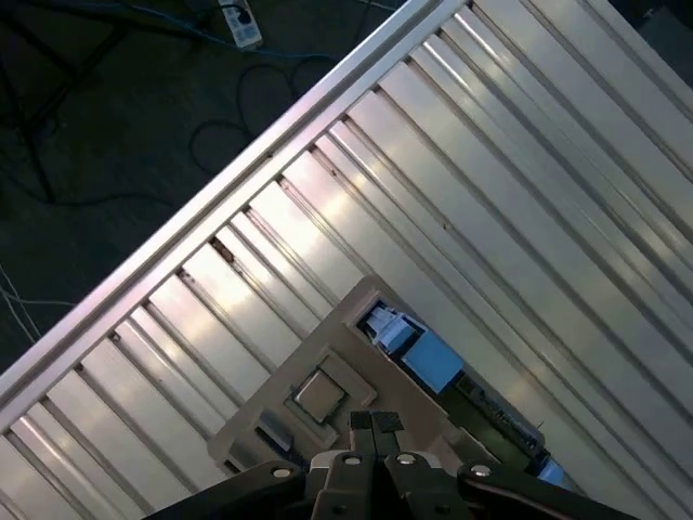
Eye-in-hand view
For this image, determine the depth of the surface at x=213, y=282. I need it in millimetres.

375

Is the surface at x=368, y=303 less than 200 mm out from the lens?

no

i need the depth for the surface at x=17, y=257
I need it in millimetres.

1189

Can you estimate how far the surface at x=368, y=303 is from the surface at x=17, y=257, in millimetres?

1268

